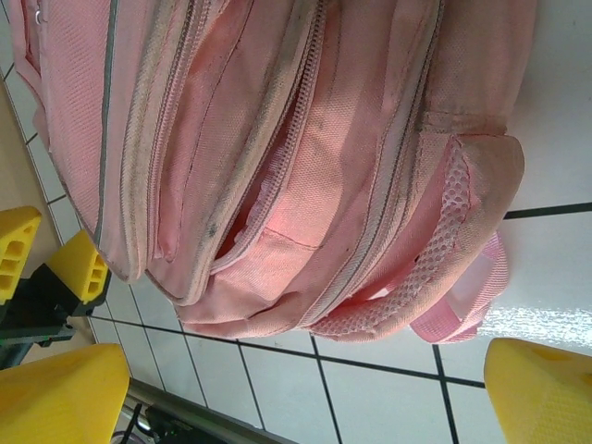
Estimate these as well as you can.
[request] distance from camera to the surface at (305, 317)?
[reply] 6.8 in
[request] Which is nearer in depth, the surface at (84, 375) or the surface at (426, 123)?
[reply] The surface at (84, 375)
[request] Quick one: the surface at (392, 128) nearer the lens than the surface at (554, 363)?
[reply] No
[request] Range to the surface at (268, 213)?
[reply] 5.5 in
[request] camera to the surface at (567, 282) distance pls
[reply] 6.8 in
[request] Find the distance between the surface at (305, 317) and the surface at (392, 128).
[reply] 3.8 in
